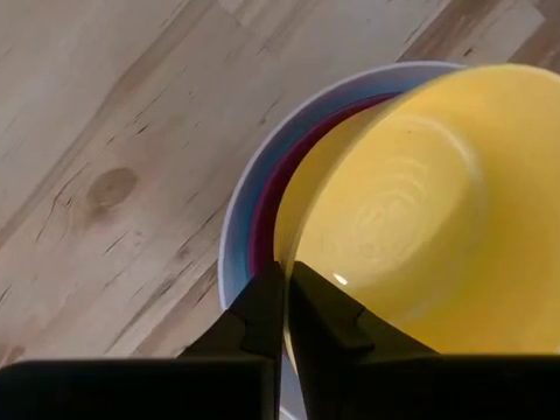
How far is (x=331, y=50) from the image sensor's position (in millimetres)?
200

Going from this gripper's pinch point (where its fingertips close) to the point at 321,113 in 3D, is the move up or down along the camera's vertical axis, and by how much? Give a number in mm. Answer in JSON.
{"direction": "up", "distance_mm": 54}

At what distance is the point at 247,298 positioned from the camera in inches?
3.15

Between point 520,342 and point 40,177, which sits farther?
point 40,177

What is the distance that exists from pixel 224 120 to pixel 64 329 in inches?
5.58

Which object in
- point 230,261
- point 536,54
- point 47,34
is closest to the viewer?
point 230,261

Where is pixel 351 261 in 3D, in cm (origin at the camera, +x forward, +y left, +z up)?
(15.3, -2.8, -2.1)

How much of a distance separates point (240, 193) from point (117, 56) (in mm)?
109

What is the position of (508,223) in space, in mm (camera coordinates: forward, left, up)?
(154, -89, -5)

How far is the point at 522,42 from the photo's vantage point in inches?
8.38

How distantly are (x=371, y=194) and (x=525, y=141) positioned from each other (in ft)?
0.179

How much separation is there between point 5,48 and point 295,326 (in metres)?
0.199

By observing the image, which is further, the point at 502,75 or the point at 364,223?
the point at 364,223

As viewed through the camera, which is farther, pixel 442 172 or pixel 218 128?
pixel 218 128

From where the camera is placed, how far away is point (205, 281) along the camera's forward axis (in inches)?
7.99

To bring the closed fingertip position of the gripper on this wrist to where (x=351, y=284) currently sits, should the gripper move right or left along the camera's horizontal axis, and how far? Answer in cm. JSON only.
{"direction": "right", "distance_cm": 2.7}

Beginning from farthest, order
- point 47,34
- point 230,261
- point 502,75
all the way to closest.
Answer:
point 47,34, point 230,261, point 502,75

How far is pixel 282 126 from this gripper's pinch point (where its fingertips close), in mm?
57

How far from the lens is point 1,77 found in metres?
0.179

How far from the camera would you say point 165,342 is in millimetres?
203

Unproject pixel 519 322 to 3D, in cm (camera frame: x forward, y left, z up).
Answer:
(14.8, -8.9, -4.2)

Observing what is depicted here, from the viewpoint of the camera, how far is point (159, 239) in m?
0.198

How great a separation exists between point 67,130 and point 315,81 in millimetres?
131

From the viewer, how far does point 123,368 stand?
33 millimetres

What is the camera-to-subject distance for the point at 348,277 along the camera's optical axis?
0.154m

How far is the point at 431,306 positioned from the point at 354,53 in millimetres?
131

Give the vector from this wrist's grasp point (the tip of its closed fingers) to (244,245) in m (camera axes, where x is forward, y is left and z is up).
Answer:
(0.034, 0.016, 0.005)
